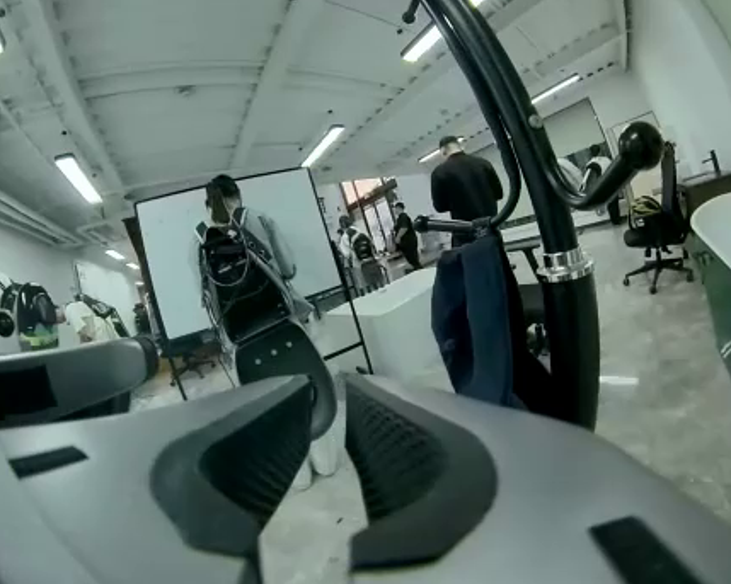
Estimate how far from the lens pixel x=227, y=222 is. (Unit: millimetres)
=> About 940 mm.
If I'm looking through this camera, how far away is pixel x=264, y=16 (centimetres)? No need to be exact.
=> 114 cm or so.
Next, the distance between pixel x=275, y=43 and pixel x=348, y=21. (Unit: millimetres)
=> I get 655 mm.
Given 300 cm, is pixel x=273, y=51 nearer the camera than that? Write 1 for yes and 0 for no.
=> 1
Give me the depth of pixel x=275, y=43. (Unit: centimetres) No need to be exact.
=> 141 cm or so.
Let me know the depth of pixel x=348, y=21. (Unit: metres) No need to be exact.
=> 1.44 m, roughly.
